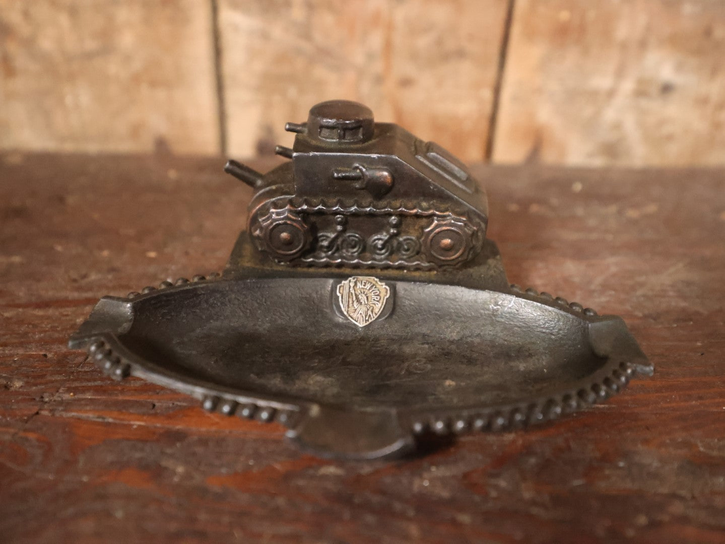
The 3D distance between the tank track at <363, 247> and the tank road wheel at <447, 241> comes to 24 millimetres.
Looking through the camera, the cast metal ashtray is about 270 millimetres away.
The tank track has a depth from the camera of 274 millimetres.
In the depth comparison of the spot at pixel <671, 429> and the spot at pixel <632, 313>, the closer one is the spot at pixel <671, 429>.
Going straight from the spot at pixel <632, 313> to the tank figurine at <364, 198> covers 93 millimetres.
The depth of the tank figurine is 268 millimetres.
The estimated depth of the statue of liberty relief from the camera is 270 millimetres.
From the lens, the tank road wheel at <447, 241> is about 268 millimetres away.
